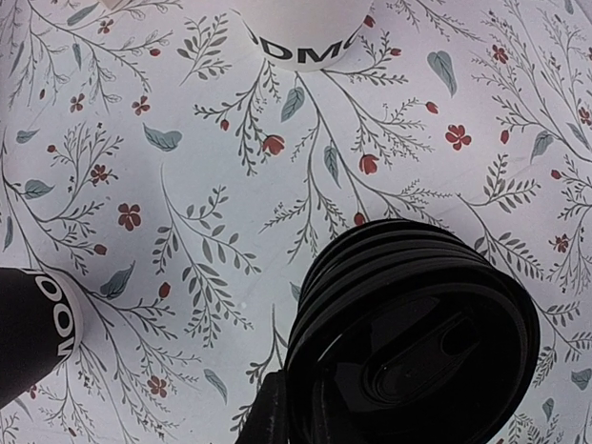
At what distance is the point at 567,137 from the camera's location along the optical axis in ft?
0.569

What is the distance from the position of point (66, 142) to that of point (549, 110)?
337 millimetres

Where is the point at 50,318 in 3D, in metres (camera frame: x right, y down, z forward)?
(-0.133, 0.053, 0.135)

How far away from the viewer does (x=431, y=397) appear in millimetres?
113

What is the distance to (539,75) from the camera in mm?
176

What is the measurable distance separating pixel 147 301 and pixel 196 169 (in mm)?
82

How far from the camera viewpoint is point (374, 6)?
0.178 metres

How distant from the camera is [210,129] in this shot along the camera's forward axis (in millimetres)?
175

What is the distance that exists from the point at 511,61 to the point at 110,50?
28.2 cm

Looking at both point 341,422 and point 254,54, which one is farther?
point 254,54

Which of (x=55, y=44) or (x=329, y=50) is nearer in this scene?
(x=329, y=50)

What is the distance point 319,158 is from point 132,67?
137 mm

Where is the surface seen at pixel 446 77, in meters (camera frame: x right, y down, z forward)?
(0.095, -0.090, 0.175)

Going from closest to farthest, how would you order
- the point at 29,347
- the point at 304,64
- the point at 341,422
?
1. the point at 341,422
2. the point at 29,347
3. the point at 304,64

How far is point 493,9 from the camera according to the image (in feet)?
0.584

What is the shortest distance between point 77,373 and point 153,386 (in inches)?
2.38

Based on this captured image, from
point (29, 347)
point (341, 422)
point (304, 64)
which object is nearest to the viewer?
point (341, 422)

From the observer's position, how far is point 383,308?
3.61 inches

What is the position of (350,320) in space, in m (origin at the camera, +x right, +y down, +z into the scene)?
(0.016, 0.029, 0.092)

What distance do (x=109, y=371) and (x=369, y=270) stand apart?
0.174m

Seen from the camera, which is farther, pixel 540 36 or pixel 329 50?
pixel 540 36

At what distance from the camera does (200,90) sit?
17.6 cm

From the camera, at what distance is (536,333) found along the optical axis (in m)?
0.093
